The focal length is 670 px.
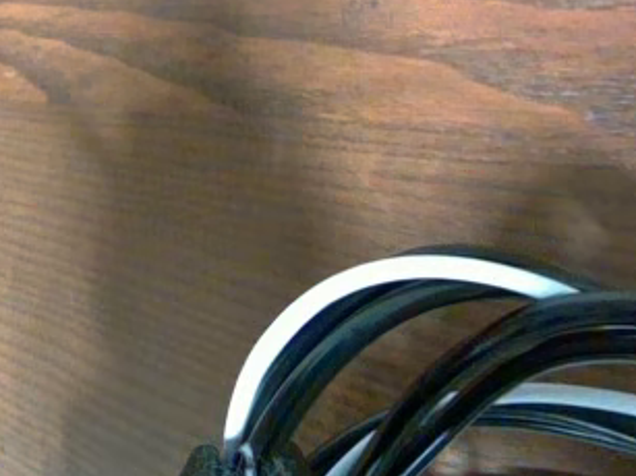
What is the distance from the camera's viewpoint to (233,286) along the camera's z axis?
167mm

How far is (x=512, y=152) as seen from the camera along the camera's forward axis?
14.1cm

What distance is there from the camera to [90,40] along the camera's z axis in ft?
0.69

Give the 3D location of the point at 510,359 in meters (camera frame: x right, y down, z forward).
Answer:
(0.029, 0.018, 0.105)

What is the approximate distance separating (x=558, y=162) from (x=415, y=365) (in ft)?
0.16

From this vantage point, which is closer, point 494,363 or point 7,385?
point 494,363

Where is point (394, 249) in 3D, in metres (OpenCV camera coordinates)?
(0.016, 0.003, 0.149)

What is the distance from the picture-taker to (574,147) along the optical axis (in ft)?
0.45

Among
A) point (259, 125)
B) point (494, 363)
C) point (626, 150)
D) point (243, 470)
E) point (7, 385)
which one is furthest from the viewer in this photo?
point (7, 385)

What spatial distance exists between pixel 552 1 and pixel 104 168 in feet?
0.41

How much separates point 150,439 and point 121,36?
120 millimetres

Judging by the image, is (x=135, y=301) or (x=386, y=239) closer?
(x=386, y=239)

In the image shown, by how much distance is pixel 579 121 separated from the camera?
0.448 feet

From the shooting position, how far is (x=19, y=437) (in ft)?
0.64

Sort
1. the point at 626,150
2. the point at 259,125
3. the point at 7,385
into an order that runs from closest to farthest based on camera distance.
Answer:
the point at 626,150 → the point at 259,125 → the point at 7,385

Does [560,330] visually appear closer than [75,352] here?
Yes

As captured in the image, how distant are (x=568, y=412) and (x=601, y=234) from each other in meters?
0.04

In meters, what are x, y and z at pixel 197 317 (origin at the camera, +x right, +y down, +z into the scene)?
(-0.031, 0.021, 0.170)

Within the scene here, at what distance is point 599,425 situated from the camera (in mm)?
112

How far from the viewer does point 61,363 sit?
0.19 m

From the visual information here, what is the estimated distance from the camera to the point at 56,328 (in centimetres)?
19.4

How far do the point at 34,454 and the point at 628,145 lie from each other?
173 mm

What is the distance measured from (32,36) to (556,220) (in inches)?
7.12
